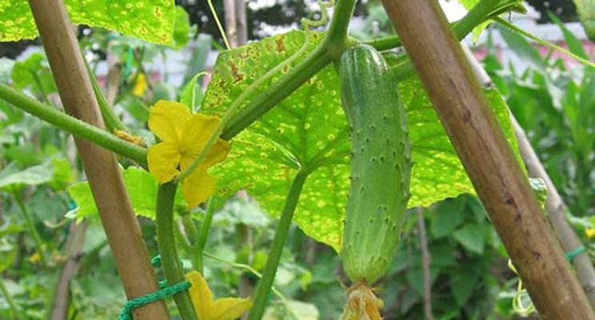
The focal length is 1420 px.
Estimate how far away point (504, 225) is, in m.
0.554
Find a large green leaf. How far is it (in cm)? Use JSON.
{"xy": [322, 142], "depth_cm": 85.4}
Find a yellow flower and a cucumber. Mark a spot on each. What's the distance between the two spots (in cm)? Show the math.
Yellow flower: pixel (184, 148), depth ≈ 70.6 cm
Cucumber: pixel (373, 165), depth ≈ 64.7 cm
Offset in the image plane ≈ 9.1 cm
Depth offset = 70.6 - 64.7 = 5.9 cm
Total distance = √(offset in the image plane² + depth offset²) = √(9.1² + 5.9²) = 10.8 cm
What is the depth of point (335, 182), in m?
0.911
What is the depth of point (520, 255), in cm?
55.2
